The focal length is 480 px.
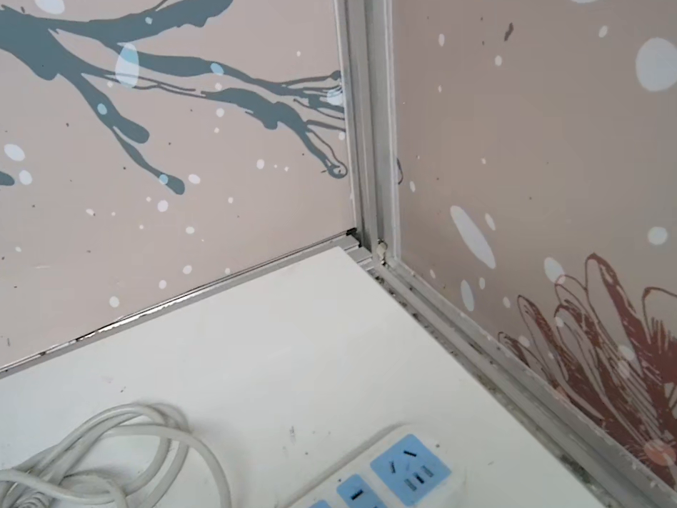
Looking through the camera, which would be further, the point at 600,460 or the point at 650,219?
the point at 600,460

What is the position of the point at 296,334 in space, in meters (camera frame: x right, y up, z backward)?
(-0.038, -0.067, -0.415)

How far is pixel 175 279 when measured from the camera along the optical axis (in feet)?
1.648

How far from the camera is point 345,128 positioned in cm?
52.3

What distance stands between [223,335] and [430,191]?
0.232 meters

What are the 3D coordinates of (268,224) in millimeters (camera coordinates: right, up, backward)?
(-78, 27, -527)

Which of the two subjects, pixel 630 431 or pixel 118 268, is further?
pixel 118 268

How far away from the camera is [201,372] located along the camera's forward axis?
387 millimetres

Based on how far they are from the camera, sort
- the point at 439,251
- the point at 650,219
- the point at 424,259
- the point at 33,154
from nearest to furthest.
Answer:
the point at 650,219 < the point at 33,154 < the point at 439,251 < the point at 424,259

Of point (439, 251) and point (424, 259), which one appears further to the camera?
point (424, 259)

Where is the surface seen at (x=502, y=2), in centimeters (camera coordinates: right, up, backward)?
(10.3, 14.7, -33.0)

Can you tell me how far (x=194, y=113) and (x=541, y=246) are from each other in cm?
31.5

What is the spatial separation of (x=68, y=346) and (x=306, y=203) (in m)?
0.278

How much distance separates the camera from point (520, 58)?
1.083ft

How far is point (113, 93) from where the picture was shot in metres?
0.415

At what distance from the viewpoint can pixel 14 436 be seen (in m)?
0.350

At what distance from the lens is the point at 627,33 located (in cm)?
26.3

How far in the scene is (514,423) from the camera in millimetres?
320

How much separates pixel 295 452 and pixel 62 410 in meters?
0.200

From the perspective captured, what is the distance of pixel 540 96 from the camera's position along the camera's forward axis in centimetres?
32.4

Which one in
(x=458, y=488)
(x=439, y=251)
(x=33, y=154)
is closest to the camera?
(x=458, y=488)

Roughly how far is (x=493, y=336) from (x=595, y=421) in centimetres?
10.9

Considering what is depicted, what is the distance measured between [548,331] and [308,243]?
0.274m
